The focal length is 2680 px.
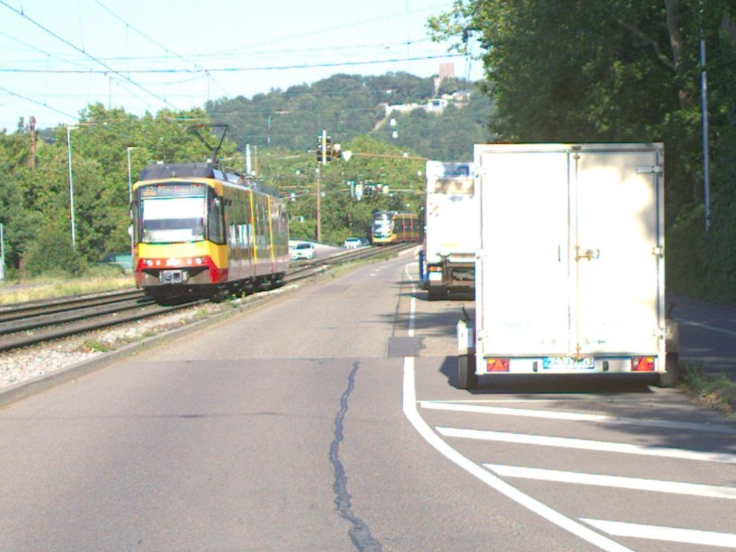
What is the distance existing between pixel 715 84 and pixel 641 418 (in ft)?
144

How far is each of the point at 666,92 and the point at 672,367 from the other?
133 ft

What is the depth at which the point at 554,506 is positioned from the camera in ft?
51.8

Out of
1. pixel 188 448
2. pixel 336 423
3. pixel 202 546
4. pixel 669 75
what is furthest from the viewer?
pixel 669 75

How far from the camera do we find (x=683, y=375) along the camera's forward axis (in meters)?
28.5

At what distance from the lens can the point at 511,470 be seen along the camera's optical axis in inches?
719

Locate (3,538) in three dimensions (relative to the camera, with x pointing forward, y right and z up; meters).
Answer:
(14.26, -1.94, -1.39)

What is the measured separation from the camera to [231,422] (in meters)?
23.3

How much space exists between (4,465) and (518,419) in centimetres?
589

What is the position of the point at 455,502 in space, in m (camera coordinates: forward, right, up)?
(16.01, 0.52, -1.35)

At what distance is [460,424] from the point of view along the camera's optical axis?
74.6 feet

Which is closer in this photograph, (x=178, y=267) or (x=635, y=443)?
(x=635, y=443)

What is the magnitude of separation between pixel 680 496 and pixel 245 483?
2893 millimetres

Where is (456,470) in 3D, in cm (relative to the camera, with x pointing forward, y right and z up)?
(1828, 61, -132)

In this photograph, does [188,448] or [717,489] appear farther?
[188,448]

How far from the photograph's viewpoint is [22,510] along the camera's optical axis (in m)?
15.7

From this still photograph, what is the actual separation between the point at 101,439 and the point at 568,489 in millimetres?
5498

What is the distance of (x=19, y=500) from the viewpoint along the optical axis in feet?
53.9

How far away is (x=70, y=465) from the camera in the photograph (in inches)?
745

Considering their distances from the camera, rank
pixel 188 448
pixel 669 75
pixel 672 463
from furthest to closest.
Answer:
pixel 669 75 > pixel 188 448 > pixel 672 463

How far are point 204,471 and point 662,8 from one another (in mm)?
51903

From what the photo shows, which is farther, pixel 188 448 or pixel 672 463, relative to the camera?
pixel 188 448

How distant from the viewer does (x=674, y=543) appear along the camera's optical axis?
45.2 ft
